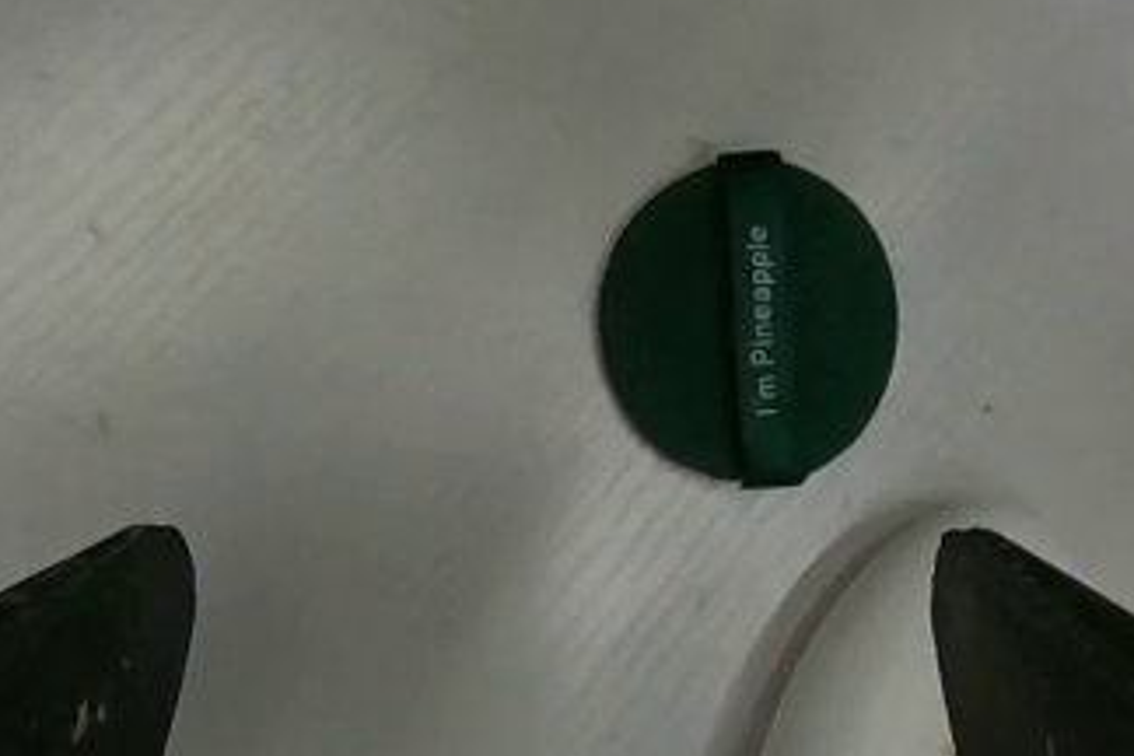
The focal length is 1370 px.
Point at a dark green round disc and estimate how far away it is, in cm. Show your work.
Pixel: (747, 320)
Endpoints: (680, 459), (819, 180)
Size in pixels = √((819 - 680)² + (459 - 180)²) = 312 px
Physical size ≈ 5.0 cm
Distance = focal length × physical size / size in pixels = 1370 × 5.0 / 312 = 22.0 cm
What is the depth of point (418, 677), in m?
0.206
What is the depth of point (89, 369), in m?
0.190
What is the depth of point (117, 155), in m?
0.191
